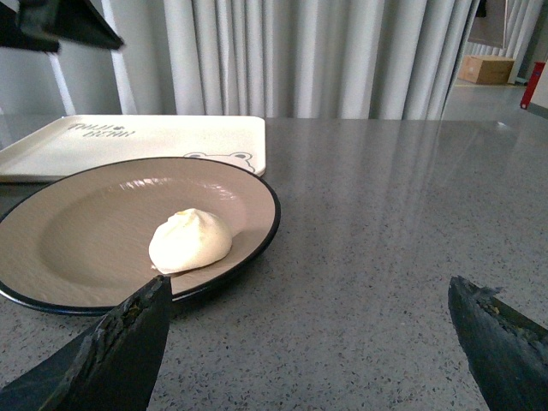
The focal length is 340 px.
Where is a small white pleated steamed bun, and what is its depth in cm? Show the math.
Pixel: (190, 240)
Endpoints: (148, 251), (229, 228)
Apparent size = √((229 − 148)² + (251 − 228)²) = 84 px
True size ≈ 6.0 cm
Depth = focal length × true size ÷ apparent size = 340 × 6.0 ÷ 84 = 24.3 cm
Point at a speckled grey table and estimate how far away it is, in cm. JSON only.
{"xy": [386, 215], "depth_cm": 38.5}
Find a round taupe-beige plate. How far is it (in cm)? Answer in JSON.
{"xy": [86, 228], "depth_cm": 30.3}
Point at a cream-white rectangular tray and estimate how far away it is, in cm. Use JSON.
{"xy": [129, 141], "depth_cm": 56.6}
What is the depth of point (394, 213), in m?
0.389
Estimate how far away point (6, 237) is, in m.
0.249
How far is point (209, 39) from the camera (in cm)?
62.2
